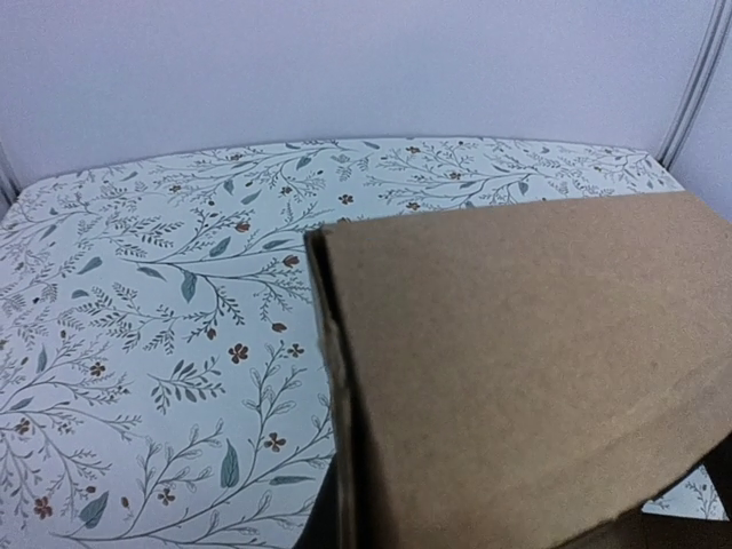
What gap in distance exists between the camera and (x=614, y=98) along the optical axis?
52.0 centimetres

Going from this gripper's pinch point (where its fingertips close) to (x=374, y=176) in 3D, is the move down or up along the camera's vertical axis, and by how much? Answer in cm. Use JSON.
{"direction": "up", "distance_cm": 16.4}

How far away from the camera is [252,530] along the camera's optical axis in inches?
7.97

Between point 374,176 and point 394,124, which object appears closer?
point 374,176

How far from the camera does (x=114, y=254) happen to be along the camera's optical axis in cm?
35.9

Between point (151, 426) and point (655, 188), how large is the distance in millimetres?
733

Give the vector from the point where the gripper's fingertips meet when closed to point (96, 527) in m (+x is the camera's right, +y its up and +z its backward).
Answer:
(-0.184, -0.125, -0.091)

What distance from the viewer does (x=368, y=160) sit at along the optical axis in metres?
0.49

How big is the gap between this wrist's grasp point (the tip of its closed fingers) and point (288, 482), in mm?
167

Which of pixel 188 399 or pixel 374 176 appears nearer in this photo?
pixel 188 399

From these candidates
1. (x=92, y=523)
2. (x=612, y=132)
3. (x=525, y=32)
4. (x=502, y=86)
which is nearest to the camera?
(x=92, y=523)

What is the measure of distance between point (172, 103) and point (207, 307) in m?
0.31

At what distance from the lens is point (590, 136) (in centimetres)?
57.4

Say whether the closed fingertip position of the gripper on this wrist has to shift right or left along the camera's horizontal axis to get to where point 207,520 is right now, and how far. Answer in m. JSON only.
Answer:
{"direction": "left", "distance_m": 0.101}

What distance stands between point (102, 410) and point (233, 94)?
1.319ft

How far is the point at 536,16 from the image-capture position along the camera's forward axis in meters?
0.42

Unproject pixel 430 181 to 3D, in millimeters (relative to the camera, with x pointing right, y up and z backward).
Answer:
(82, 107, -461)

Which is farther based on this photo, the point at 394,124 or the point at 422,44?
the point at 394,124

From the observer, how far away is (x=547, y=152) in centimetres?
54.0

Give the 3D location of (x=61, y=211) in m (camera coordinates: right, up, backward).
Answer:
(-0.401, 0.077, -0.409)

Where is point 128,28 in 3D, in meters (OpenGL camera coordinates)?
(-0.289, 0.298, -0.358)

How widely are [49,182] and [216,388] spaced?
0.47 m

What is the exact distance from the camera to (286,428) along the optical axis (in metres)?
0.25

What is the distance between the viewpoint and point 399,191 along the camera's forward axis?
1.454 feet

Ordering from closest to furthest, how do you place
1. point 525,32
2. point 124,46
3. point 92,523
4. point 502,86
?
point 92,523 < point 124,46 < point 525,32 < point 502,86

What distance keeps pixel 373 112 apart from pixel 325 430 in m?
0.42

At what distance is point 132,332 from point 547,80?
0.62m
